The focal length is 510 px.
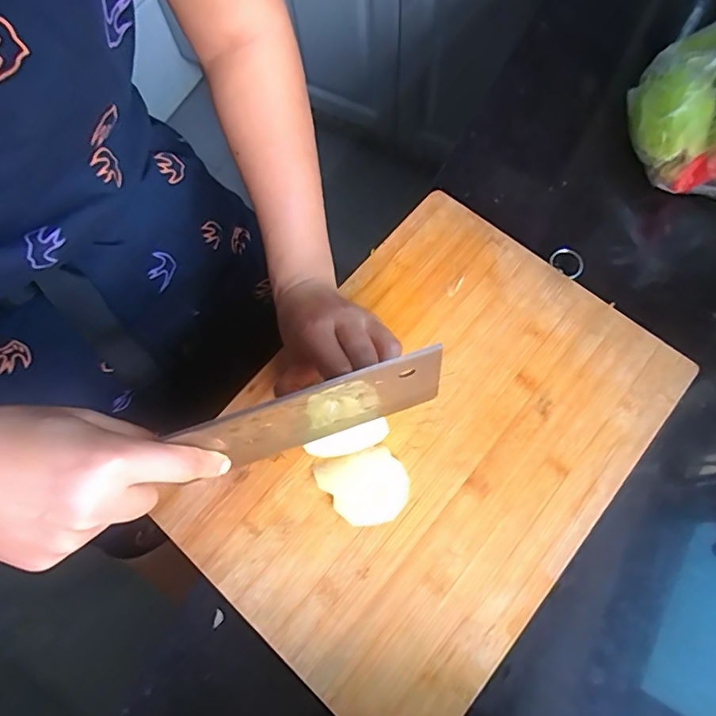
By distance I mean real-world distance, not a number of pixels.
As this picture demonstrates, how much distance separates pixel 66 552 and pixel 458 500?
0.848 ft

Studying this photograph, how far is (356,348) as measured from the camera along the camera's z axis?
1.089ft

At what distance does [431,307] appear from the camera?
0.435m

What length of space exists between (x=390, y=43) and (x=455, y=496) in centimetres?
95.0

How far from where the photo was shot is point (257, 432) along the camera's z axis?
302 mm

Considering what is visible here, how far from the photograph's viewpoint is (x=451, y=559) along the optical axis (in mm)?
374

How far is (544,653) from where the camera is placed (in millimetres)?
371

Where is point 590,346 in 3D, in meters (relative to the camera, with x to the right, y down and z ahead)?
(0.191, -0.009, 0.422)

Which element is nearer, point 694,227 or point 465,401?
point 465,401

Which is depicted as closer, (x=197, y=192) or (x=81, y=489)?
(x=81, y=489)

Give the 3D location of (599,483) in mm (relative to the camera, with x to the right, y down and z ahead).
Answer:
(180, 94, 384)

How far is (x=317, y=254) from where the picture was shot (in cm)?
40.9

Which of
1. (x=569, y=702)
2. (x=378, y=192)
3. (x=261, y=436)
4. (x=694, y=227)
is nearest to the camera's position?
(x=261, y=436)

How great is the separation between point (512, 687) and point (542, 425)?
18.8 centimetres

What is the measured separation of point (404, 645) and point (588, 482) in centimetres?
17.9

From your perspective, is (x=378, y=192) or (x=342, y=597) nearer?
(x=342, y=597)

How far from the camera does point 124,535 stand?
1.823ft

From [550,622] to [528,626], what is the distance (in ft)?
0.057

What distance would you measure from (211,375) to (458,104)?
0.781 metres

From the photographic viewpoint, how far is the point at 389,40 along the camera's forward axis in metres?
1.002

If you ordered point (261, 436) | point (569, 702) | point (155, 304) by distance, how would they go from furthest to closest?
point (155, 304) → point (569, 702) → point (261, 436)

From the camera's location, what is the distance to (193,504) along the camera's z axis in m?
0.397

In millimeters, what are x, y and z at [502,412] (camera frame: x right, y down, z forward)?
(115, 43, 408)
